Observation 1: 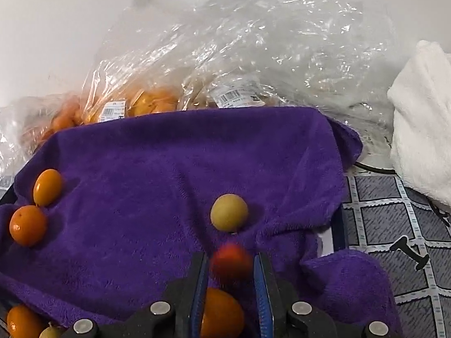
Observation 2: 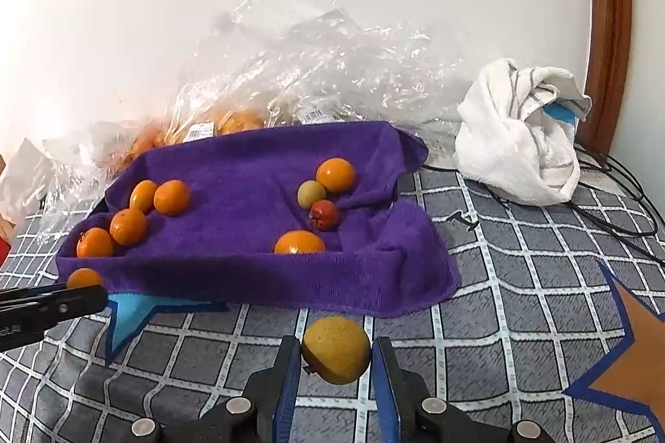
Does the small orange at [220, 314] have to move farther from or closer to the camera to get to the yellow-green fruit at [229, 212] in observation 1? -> Farther
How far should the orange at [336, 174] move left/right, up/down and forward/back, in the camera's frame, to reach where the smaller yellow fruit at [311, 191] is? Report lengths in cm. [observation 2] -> Left 2.2 cm / down 1.6 cm / back 0.6 cm
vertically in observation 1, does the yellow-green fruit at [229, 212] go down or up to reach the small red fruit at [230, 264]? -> Down
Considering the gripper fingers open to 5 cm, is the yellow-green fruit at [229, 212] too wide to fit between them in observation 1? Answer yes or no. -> No
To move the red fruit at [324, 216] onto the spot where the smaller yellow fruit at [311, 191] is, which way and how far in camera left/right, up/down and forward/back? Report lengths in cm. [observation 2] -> Left 1.3 cm / up 2.6 cm / forward 2.0 cm
